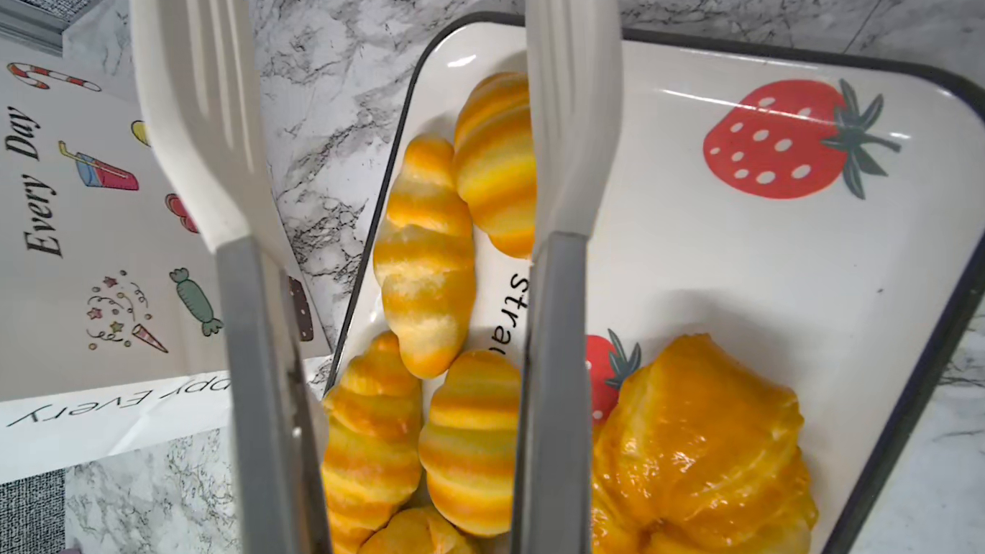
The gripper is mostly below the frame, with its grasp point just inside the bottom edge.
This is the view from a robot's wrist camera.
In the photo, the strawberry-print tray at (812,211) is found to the right of the gripper.
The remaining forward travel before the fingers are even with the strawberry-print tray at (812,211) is 12.7 centimetres.
